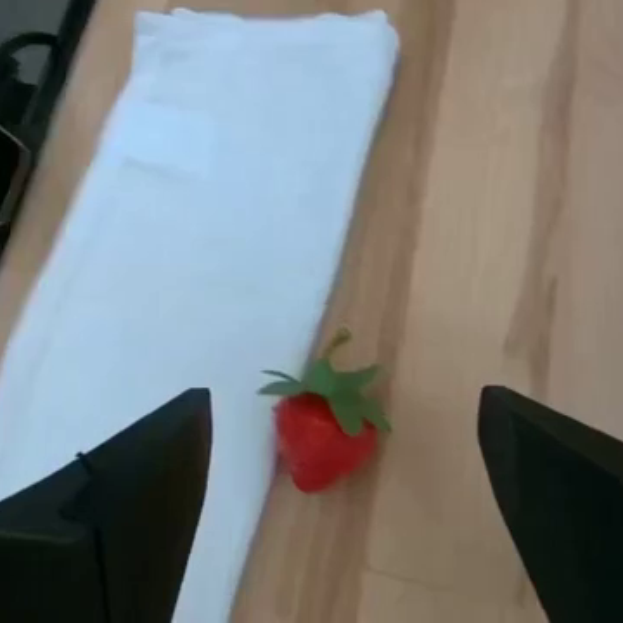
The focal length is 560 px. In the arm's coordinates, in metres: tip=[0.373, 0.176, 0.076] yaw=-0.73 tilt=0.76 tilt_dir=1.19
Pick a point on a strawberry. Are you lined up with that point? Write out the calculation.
Strawberry: at (324, 426)
Where the gripper would land, going straight down: (399, 453)
Error right in the image ≈ -0.019 m
Error up in the image ≈ 0.006 m
Image right, in the arm's axes = (cos(yaw), sin(yaw)) = (cos(-0.73), sin(-0.73)) = (0.745, -0.667)
Image up, in the arm's axes = (-sin(yaw), cos(yaw)) = (0.667, 0.745)
Move = error right × image right + error up × image up = -0.019 × (0.745, -0.667) + 0.006 × (0.667, 0.745) = (-0.010, 0.017) m
Target = tip + move = (0.373, 0.176) + (-0.010, 0.017) = (0.363, 0.193) m
Length of the move = √((-0.010)² + 0.017²) = 0.01972 m
Lined up (within 0.02 m)? 0.01972 < 0.02, so yes
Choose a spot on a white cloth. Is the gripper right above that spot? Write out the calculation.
White cloth: at (187, 225)
Where the gripper would land, going straight down: (399, 453)
Error right in the image ≈ -0.077 m
Error up in the image ≈ 0.089 m
Image right, in the arm's axes = (cos(yaw), sin(yaw)) = (cos(-0.73), sin(-0.73)) = (0.745, -0.667)
Image up, in the arm's axes = (-sin(yaw), cos(yaw)) = (0.667, 0.745)
Move = error right × image right + error up × image up = -0.077 × (0.745, -0.667) + 0.089 × (0.667, 0.745) = (0.002, 0.118) m
Target = tip + move = (0.373, 0.176) + (0.002, 0.118) = (0.375, 0.294) m
Length of the move = √(0.002² + 0.118²) = 0.118 m
Lined up (within 0.02 m)? 0.118 ≥ 0.02, so no
